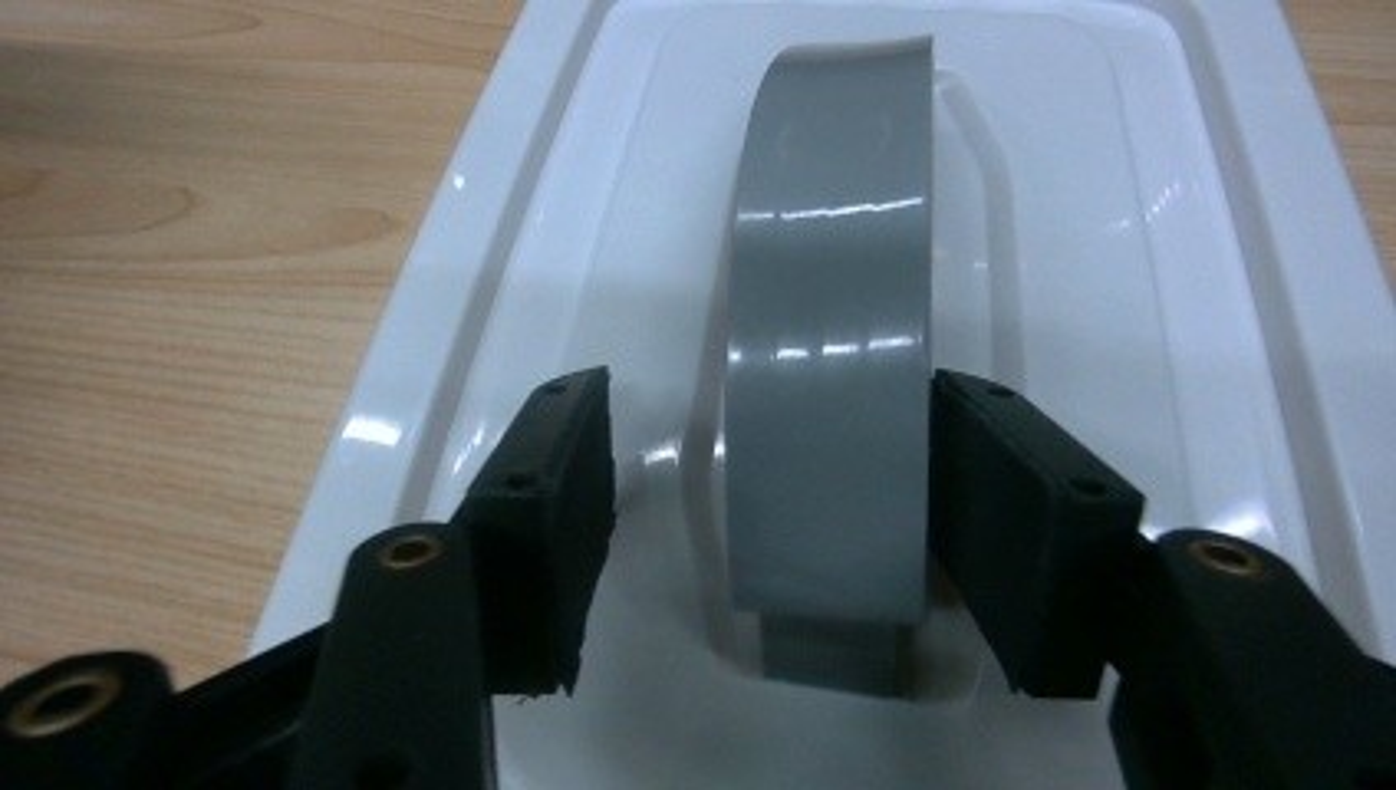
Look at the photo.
Operator: If the picture were mirrored vertically, on which side of the grey tape roll would the white lid show up, left or right?
Robot: right
Operator: Which vertical edge of the frame is the closest one to the white lid, left or right?
Robot: right
